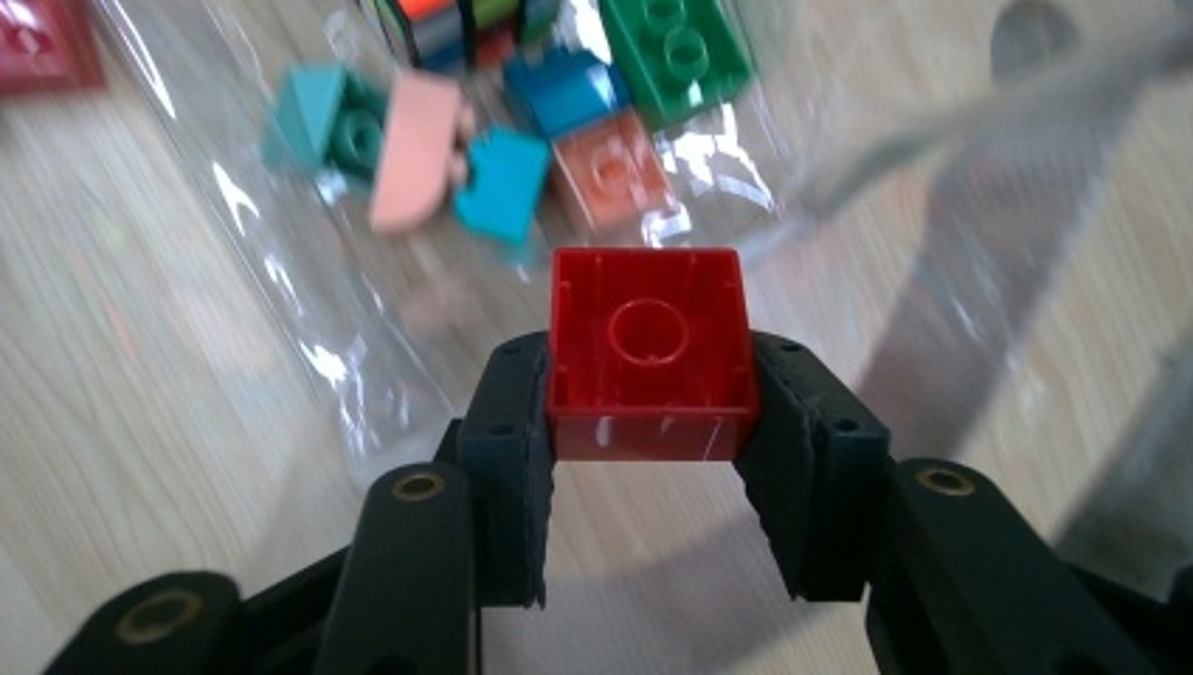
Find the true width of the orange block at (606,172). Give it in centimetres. 3.2 cm
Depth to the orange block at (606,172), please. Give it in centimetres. 20.0 cm
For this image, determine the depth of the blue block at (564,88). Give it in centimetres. 19.2 cm
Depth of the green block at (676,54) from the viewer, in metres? 0.187 m
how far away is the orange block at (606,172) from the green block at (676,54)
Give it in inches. 1.6 in
